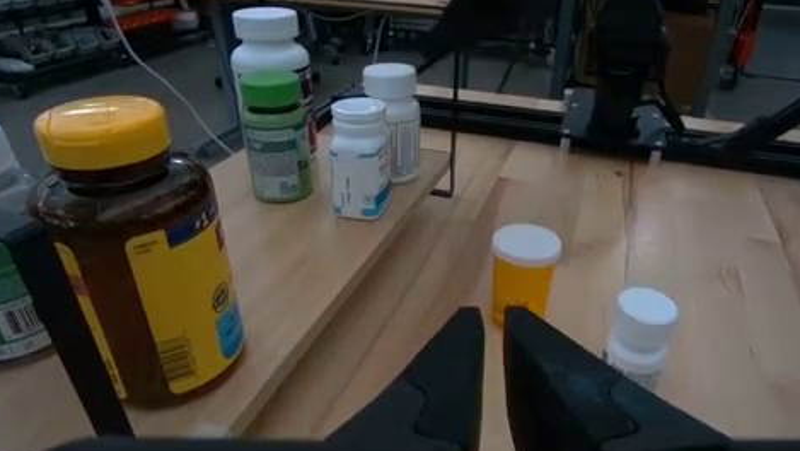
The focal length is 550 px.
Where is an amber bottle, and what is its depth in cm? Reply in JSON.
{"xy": [140, 253], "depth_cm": 22.3}
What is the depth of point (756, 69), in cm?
359.0
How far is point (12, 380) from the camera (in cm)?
27.9
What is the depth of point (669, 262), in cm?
47.8
